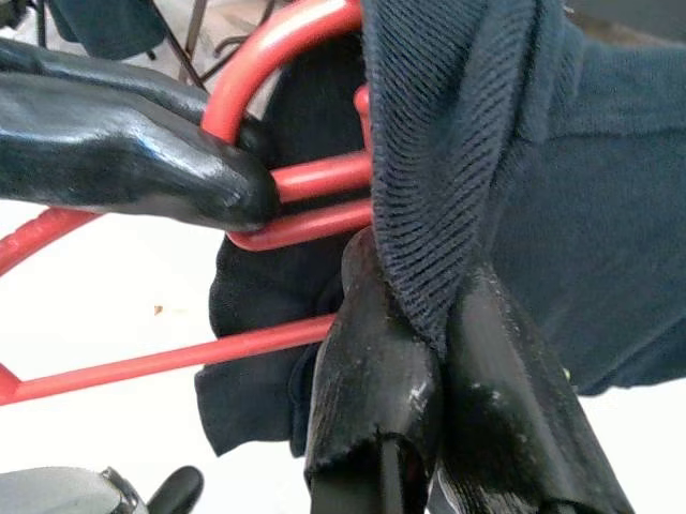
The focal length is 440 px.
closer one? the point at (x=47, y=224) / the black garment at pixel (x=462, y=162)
black garment at pixel (x=462, y=162)
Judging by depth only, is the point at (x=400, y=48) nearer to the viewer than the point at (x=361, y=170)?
Yes.
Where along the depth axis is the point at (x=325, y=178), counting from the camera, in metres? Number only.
0.096
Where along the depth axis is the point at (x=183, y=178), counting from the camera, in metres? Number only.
0.087
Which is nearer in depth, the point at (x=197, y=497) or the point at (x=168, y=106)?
point at (x=168, y=106)
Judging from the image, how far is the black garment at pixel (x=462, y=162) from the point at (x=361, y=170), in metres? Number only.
0.032
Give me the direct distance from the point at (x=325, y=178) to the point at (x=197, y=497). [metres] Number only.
0.719
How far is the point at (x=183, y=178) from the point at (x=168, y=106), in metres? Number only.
0.026
